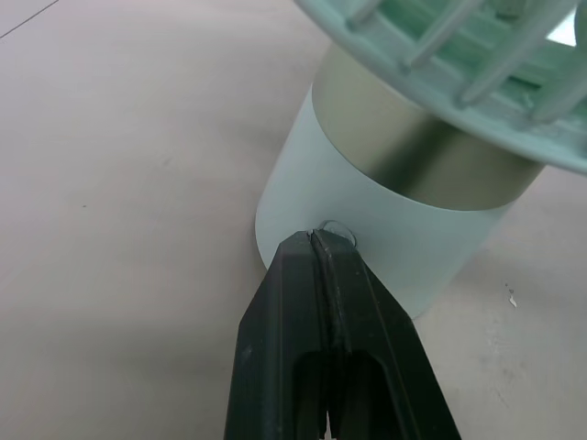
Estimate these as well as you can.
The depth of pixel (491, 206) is 89 millimetres.
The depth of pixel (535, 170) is 85 millimetres.
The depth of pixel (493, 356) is 124 millimetres.
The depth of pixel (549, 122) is 62 millimetres.
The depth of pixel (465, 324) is 129 millimetres.
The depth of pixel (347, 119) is 85 millimetres.
